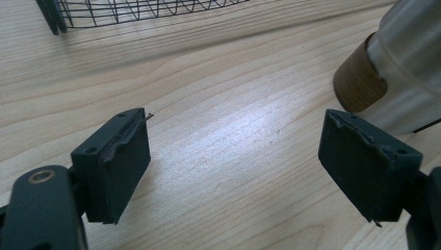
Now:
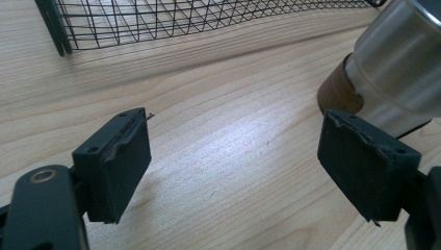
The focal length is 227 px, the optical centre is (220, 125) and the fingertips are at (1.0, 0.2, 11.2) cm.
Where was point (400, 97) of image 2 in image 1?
[432, 81]
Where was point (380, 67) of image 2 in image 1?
[410, 46]
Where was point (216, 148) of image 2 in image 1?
[222, 136]
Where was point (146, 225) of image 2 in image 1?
[145, 218]
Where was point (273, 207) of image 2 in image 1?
[283, 201]
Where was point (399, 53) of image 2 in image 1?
[437, 29]
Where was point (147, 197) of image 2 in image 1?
[146, 188]
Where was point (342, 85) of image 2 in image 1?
[363, 69]
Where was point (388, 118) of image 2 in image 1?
[415, 105]
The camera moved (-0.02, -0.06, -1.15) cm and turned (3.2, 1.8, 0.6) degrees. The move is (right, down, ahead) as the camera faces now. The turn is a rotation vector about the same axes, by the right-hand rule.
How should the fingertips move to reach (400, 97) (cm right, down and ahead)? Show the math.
In image 1: (432, 81)
Lens distortion: small
With the camera's turn undone = (432, 81) rotated by (-3.2, -1.8, -0.6) degrees = (417, 93)
Shift in x = 417 - 400 = 17 px
Pixels from centre = 417 - 220 = 197 px
Depth = (focal length * move right - pixels from centre * move ahead) / shift = (227 * (-0.02) - 197 * (-1.15)) / 17 = (-4.54 - (-226.55)) / 17 = 222.01 / 17 = 13.1 cm
Right of the camera ≈ 10.6 cm
Down from the camera ≈ -1.6 cm
From the fingertips = (right, down, depth) - fingertips = (10.6, -1.6, 13.1) - (1.0, 0.2, 11.2) = (9.6, -1.8, 1.9) cm
Would closing now pinch that exact spot? no
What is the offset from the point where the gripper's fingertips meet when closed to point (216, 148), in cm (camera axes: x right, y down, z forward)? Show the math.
In image 1: (222, 136)
Lens distortion: small
With the camera's turn undone = (222, 136) rotated by (-3.2, -1.8, -0.6) degrees = (215, 149)
Shift in x = 215 - 216 = -1 px, too small to triangulate
Depth by eye ≈ 14.0 cm
Right of the camera = (x - centre x) * depth / focal length = (216 - 220) * 14.0 / 227 = -0.2 cm
Down from the camera = (y - centre y) * depth / focal length = (148 - 125) * 14.0 / 227 = 1.4 cm
From the fingertips = (right, down, depth) - fingertips = (-0.2, 1.4, 14.0) - (1.0, 0.2, 11.2) = (-1.2, 1.2, 2.8) cm
Would closing now pinch that exact spot? no
